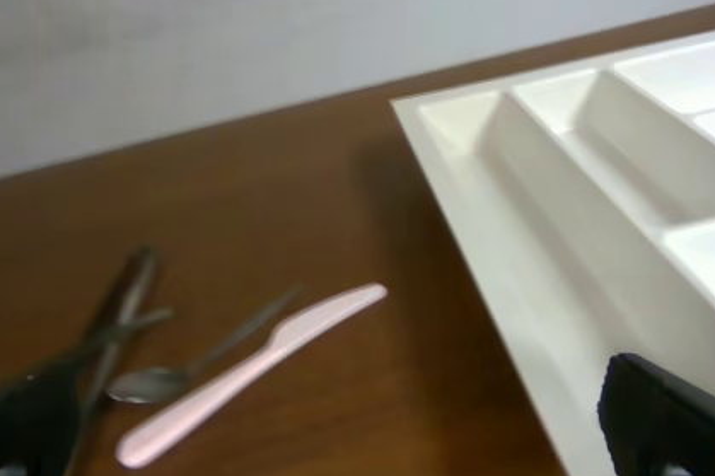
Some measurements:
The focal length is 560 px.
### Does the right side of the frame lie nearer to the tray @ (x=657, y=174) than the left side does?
yes

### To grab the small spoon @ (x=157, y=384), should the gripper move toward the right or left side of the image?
left

